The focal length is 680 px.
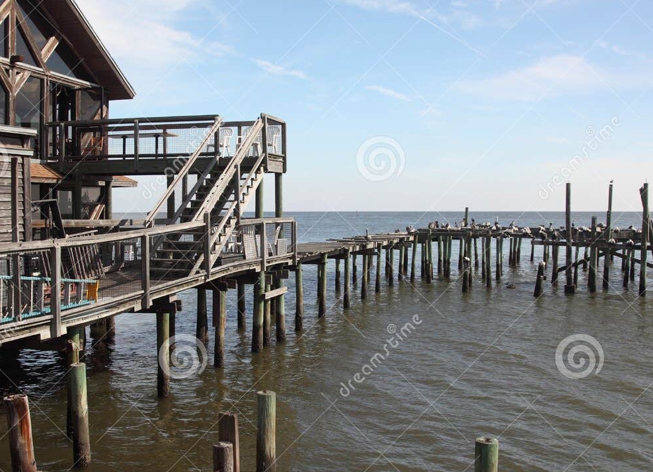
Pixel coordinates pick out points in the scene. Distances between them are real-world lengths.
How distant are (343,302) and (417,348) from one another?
9.20 metres

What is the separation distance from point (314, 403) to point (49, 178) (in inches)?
347

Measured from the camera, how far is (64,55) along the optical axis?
19721 millimetres

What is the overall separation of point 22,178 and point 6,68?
4288 mm

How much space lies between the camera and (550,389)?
55.0ft

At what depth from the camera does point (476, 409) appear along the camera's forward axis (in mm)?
14974

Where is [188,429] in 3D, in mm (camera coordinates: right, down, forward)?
(-2653, 3721, 12777)

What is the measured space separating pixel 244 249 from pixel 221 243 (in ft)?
5.60

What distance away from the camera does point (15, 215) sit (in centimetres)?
1279

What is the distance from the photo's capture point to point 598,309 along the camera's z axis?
98.4ft

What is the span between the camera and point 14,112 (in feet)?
56.6

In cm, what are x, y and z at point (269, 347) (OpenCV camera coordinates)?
(-173, 340, 2051)

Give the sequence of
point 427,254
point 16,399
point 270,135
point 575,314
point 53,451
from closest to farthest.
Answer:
point 16,399 → point 53,451 → point 270,135 → point 575,314 → point 427,254

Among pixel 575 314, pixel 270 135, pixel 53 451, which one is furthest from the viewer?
pixel 575 314

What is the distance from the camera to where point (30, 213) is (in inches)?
545

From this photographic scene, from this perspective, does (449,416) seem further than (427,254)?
No

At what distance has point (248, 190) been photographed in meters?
18.1

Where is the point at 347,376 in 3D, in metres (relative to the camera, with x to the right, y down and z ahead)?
(0.53, 3.68, 17.68)

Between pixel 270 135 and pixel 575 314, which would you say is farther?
pixel 575 314

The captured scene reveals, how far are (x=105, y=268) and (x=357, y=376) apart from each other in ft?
22.9

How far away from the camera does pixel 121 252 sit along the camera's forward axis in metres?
17.4

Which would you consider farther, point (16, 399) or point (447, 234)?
point (447, 234)

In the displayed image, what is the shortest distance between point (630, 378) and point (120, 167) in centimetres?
1496
